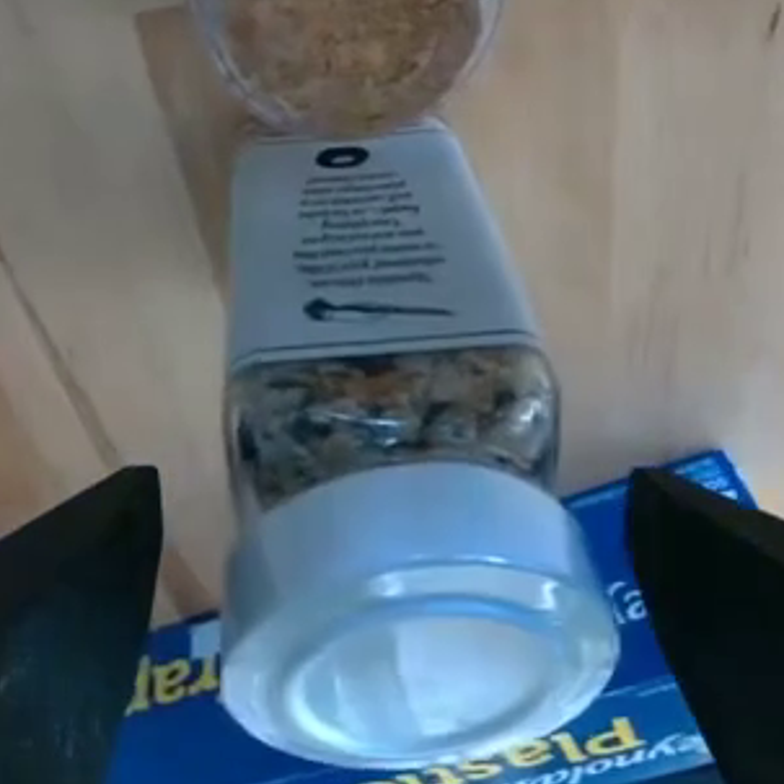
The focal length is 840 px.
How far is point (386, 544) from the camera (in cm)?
8.2
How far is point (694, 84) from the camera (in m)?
0.161
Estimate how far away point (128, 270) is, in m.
0.181
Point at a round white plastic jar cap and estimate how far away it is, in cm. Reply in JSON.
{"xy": [420, 637], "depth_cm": 8.5}
